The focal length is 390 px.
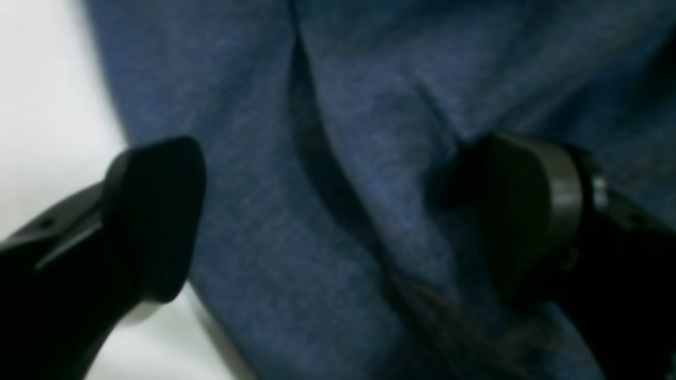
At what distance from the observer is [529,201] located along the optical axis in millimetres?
72

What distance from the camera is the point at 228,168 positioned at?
102mm

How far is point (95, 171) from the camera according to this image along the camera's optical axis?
121 millimetres

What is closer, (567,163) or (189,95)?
(567,163)

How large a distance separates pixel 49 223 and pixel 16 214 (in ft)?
0.226

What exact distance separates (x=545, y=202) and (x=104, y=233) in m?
0.078

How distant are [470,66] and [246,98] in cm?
5.9

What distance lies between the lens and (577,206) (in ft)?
0.215

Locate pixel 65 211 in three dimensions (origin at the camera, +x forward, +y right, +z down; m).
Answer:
(0.071, -0.049, 0.004)

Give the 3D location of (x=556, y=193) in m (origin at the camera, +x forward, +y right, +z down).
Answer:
(0.066, 0.038, 0.001)

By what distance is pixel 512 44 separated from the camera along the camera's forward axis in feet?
0.323

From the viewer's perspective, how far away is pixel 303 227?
0.324 feet

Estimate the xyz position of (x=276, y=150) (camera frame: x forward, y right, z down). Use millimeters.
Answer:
(103, -16, -11)

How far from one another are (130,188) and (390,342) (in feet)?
0.215

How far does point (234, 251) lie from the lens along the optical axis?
99 mm

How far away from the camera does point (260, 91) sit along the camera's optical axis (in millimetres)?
106

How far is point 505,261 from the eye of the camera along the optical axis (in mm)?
81

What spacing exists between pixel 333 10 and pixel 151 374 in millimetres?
113

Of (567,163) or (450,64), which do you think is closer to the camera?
(567,163)

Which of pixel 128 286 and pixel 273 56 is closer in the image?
pixel 128 286

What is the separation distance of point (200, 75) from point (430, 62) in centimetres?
6.1
